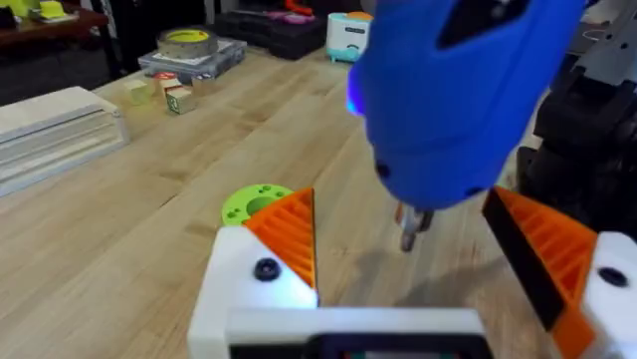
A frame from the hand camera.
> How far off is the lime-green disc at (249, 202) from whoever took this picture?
399 mm.
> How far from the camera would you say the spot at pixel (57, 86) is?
2531 mm.
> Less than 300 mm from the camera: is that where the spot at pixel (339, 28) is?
No.
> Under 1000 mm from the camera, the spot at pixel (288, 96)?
Yes.
